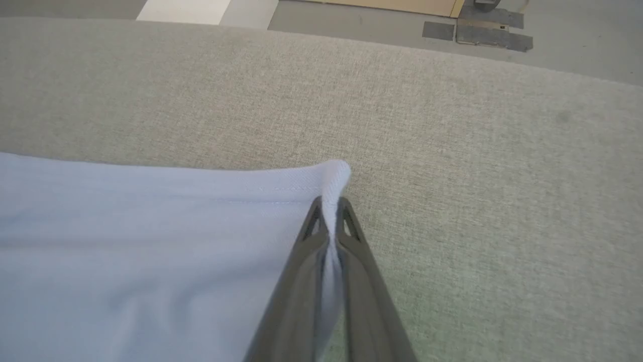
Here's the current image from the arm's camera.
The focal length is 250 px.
Input: Is it more than 0.3 metres from the camera to point (x=357, y=204)?
(A) No
(B) Yes
Output: A
Input: Is point (x=490, y=25) farther from the camera than point (x=239, y=33)?
(A) Yes
(B) No
Output: A
Input: If you stretched a string from point (x=357, y=204) straight to point (x=239, y=33), how long would it be?
(A) 0.171 metres
(B) 0.115 metres
Output: A
Input: In terms of distance from the camera, does point (x=503, y=263) exceed point (x=282, y=106)?
(A) Yes
(B) No
Output: B
Input: What is the distance between point (x=537, y=149) and point (x=490, y=25), measured point to point?
(A) 0.626 metres
(B) 1.042 metres
Output: A
